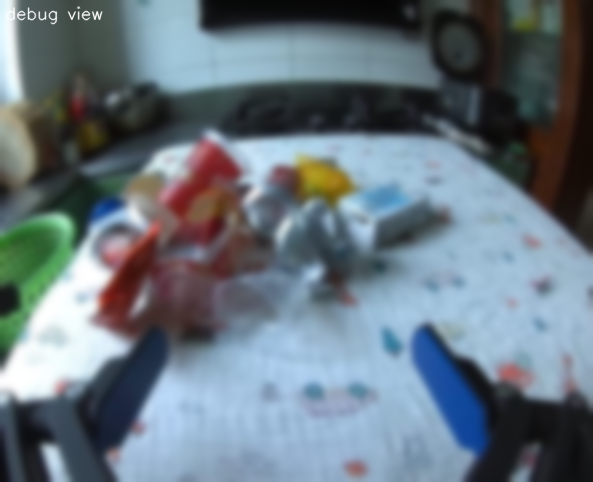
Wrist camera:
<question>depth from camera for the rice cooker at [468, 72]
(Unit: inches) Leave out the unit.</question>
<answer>37.2</answer>
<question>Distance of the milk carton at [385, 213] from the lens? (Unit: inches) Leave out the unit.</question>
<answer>12.7</answer>
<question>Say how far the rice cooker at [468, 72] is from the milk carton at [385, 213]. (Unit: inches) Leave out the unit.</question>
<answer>43.3</answer>
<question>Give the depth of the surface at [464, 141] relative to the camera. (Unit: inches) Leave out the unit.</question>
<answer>31.3</answer>
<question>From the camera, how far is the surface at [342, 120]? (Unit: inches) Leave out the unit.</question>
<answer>38.7</answer>
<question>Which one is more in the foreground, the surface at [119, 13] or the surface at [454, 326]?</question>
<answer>surface at [454, 326]</answer>
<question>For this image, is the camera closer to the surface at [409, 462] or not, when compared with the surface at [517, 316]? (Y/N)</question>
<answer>Y</answer>
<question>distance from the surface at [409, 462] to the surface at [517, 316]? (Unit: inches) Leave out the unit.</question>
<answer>7.4</answer>
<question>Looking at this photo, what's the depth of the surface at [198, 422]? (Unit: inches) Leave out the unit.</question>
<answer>6.9</answer>
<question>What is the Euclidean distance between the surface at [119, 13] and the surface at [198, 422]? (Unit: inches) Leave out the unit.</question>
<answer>58.5</answer>
